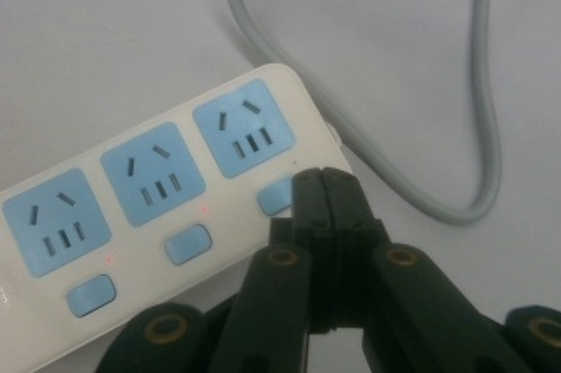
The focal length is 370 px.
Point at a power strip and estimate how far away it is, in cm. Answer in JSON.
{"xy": [74, 251], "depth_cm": 14.4}
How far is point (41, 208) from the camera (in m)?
0.145
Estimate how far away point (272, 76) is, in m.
0.161
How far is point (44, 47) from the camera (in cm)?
18.5
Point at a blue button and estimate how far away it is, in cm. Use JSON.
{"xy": [92, 293], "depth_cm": 14.2}
